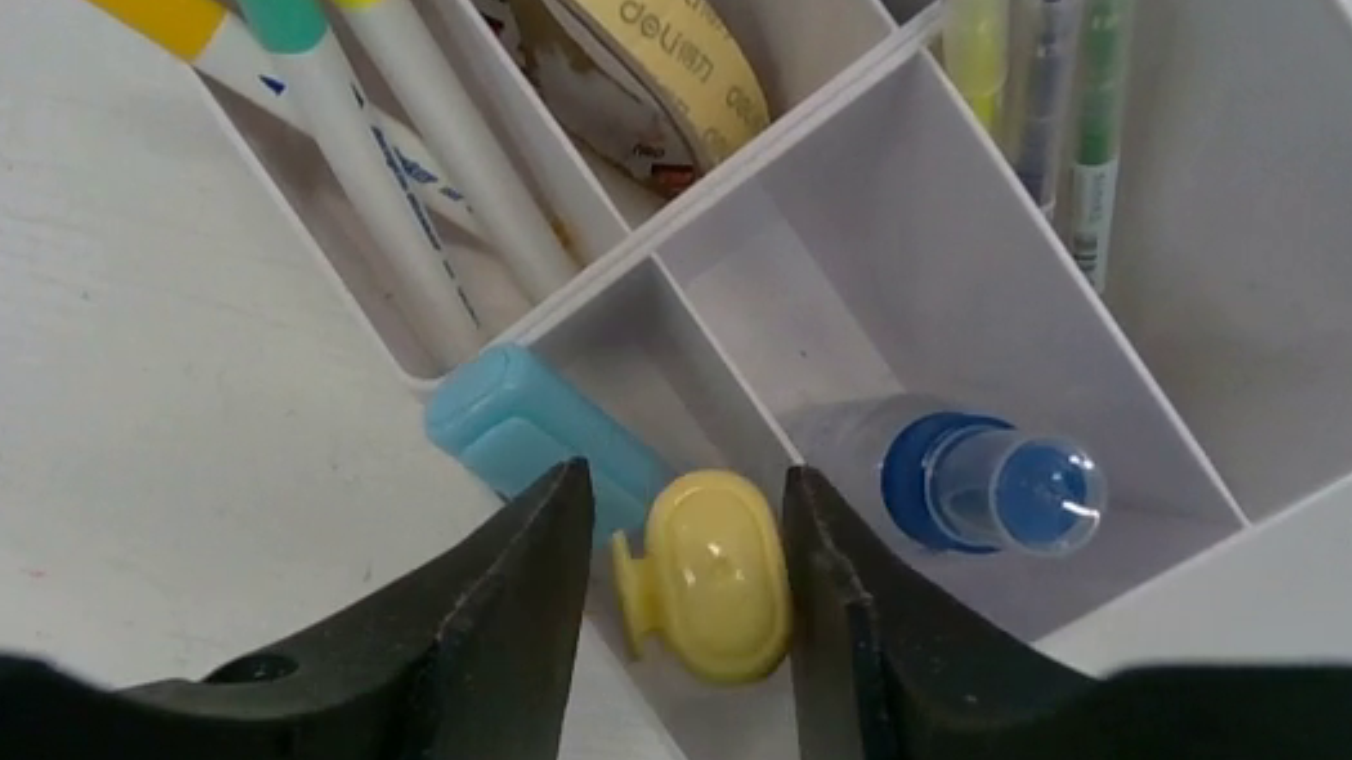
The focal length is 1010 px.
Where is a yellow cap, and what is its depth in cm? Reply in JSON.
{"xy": [706, 588], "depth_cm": 12.0}
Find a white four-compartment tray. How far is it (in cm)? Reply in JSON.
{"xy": [1319, 300], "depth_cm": 16.7}
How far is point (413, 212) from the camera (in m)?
0.210
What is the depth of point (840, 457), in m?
0.190
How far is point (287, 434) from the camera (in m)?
0.252
